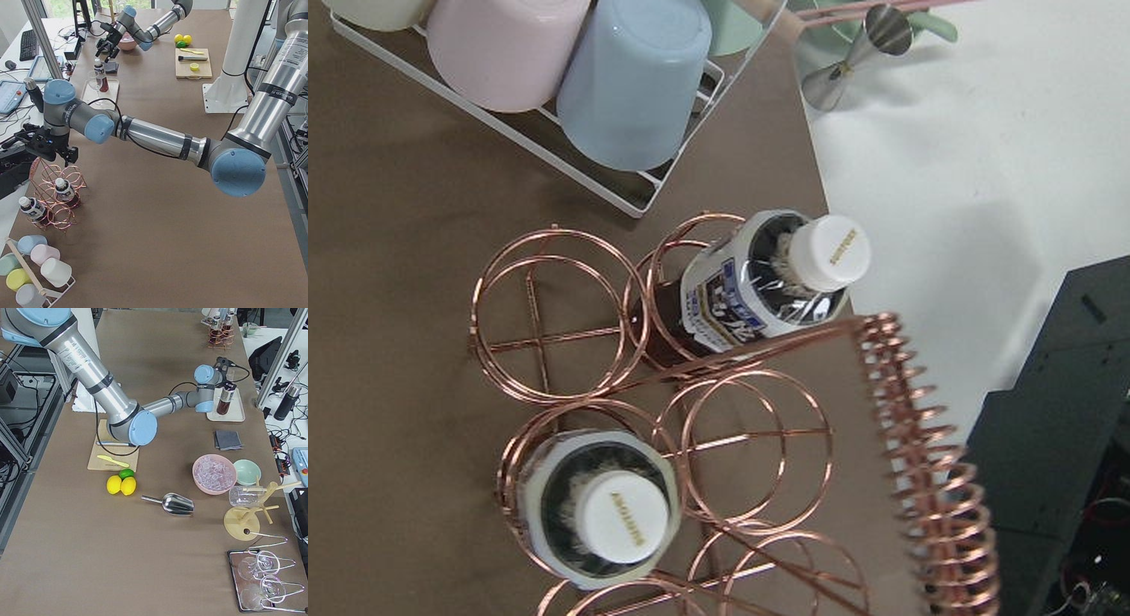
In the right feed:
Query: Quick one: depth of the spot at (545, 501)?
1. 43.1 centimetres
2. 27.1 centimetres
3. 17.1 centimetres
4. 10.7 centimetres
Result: 2. 27.1 centimetres
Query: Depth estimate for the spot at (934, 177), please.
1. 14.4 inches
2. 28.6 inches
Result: 2. 28.6 inches
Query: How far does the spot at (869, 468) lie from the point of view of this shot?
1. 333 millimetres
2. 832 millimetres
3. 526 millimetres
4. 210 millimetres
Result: 3. 526 millimetres
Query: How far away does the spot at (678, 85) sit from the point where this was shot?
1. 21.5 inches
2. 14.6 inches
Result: 2. 14.6 inches
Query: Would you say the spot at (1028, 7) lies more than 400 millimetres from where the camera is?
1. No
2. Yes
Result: 2. Yes
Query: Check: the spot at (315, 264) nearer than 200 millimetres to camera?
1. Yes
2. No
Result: 2. No
